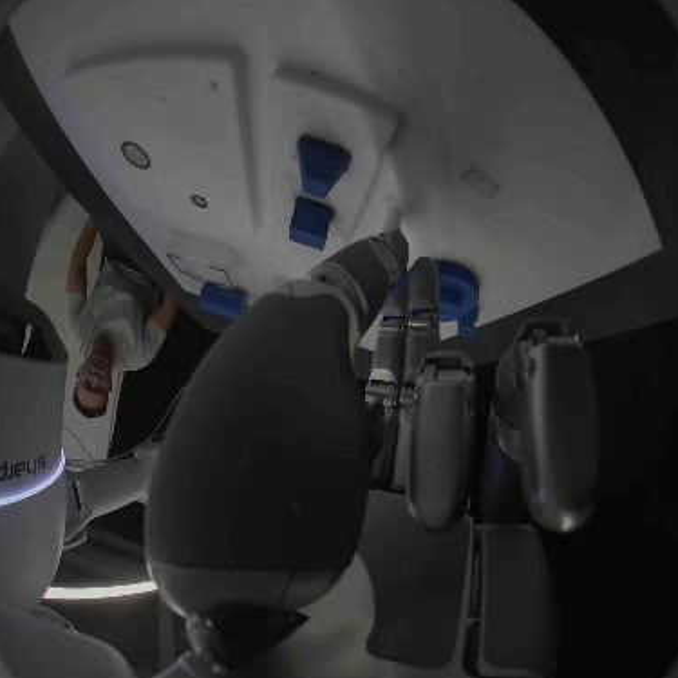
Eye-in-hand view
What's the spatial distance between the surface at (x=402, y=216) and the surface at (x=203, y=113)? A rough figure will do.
Just about 11 cm.
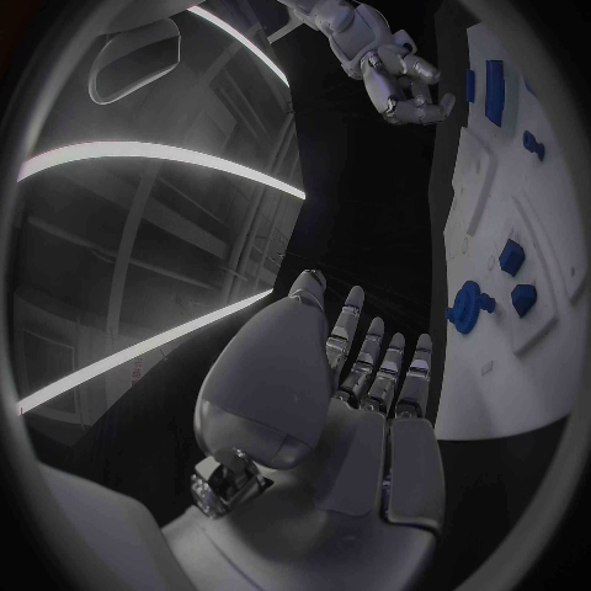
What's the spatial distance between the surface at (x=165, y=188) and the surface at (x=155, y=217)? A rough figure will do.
Just about 34 cm.
